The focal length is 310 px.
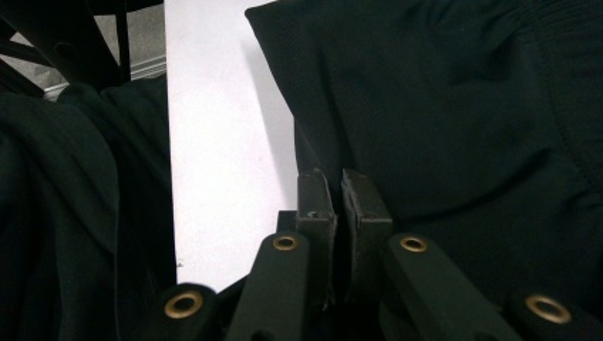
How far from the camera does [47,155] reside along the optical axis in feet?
0.711

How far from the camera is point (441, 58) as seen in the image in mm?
135

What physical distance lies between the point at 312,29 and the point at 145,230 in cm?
17.3

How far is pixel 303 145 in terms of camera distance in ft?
0.419

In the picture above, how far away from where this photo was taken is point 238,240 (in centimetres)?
13.8

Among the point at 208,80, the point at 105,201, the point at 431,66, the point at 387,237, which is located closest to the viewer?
the point at 387,237

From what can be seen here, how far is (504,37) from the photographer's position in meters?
0.130

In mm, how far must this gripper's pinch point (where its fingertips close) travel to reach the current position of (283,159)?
45

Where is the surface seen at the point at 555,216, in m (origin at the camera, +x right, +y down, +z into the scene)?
(0.074, 0.014, 0.089)

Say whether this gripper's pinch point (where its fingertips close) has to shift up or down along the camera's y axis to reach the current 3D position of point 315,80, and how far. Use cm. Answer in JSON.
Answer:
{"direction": "up", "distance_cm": 4.6}

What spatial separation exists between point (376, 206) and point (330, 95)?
67 millimetres

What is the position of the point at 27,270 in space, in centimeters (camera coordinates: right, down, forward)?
(-15.5, 5.7, 17.5)

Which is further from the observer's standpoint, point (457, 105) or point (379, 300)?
point (457, 105)

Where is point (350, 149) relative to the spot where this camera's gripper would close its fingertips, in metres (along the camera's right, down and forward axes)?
(0.010, -0.014, 0.005)

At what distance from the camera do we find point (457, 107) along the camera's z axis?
11.6cm

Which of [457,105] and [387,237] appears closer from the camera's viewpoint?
[387,237]

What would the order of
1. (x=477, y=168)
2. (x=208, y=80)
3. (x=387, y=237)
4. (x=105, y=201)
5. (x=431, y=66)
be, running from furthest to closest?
(x=105, y=201) → (x=208, y=80) → (x=431, y=66) → (x=477, y=168) → (x=387, y=237)

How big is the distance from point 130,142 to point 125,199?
5.1cm

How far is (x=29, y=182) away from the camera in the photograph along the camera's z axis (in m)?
0.198

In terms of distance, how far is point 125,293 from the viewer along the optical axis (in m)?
0.184

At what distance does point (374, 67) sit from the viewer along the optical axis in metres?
0.140

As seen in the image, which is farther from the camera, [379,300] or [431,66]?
[431,66]

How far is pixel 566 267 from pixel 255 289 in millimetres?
85

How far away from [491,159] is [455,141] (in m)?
0.013

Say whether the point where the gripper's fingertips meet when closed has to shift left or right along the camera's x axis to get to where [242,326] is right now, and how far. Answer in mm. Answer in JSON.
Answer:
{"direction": "left", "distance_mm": 17}

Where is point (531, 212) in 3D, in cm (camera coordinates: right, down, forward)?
(6.8, 1.3, 9.1)

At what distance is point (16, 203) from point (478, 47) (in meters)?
0.264
